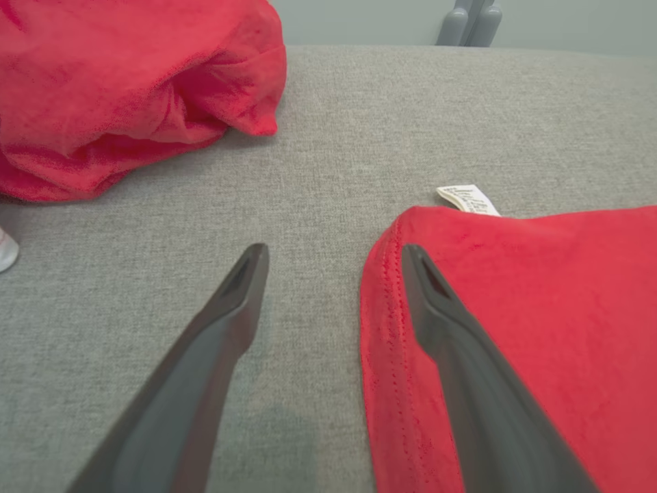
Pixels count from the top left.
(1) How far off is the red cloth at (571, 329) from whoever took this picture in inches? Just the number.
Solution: 5.4
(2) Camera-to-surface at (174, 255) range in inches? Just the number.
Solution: 5.7
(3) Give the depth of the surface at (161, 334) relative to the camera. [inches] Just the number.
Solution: 5.1
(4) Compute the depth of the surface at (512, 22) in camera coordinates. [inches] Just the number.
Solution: 20.1
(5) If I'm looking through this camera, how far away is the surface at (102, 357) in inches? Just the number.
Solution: 4.9
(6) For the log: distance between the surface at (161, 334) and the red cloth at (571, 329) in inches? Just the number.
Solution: 6.5
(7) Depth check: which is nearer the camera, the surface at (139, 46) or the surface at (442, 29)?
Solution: surface at (139, 46)
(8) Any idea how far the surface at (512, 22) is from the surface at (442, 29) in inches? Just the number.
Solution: 4.6
